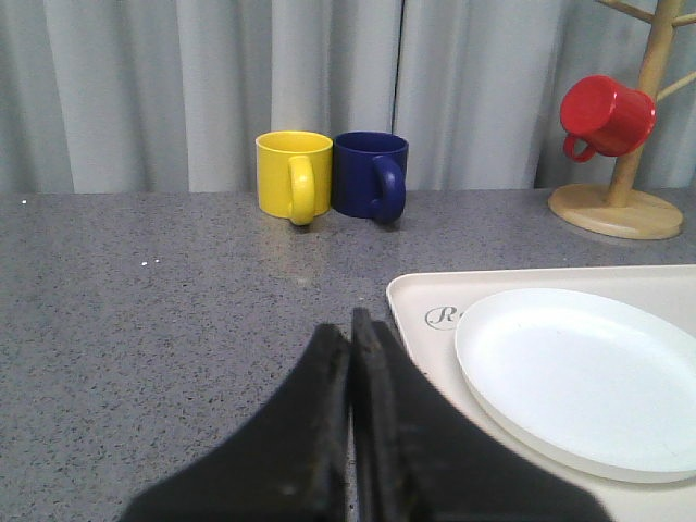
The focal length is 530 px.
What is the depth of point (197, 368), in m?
0.380
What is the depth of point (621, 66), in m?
0.672
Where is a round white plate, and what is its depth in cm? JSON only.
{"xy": [585, 375], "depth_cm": 38.8}
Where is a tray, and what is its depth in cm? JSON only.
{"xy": [429, 303], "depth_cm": 46.7}
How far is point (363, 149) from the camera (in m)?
0.663
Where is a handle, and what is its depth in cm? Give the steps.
Location: (300, 212)
Edges: (301, 156), (301, 224)
Size in pixels = 224 - 156 = 68 px
Actual size: about 7.4 cm
Distance from the camera = focal length * actual size / size in pixels = 530 * 7.4 / 68 = 57.7 cm
